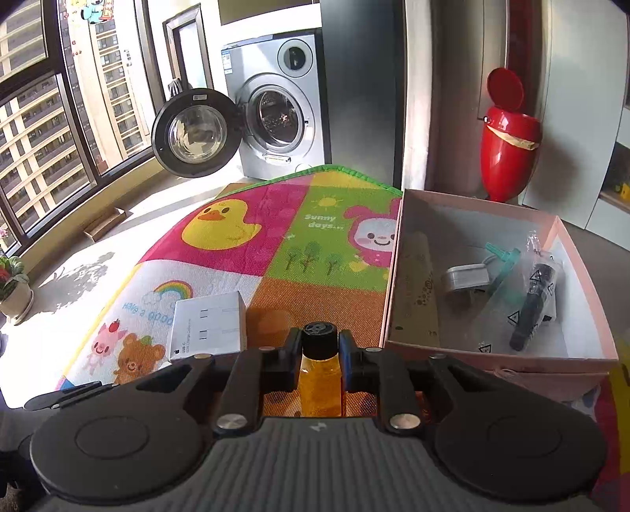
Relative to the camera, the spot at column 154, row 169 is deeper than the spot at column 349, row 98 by 76.2 cm.
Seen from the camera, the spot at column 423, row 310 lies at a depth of 24.8 cm.
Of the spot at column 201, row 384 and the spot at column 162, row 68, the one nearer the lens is the spot at column 201, row 384.
